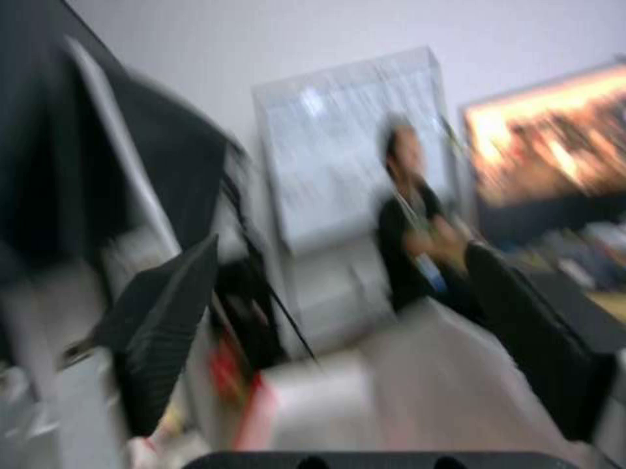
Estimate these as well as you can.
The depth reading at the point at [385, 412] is 37 cm.
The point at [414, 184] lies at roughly 178 cm from the camera.
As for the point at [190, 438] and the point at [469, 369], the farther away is the point at [190, 438].
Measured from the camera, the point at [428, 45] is 274 cm away.
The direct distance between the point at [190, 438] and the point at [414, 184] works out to 142 cm.
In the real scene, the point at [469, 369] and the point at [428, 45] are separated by 286 cm, point to point.
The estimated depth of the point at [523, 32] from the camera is 294 cm.
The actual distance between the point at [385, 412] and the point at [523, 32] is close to 356 cm.
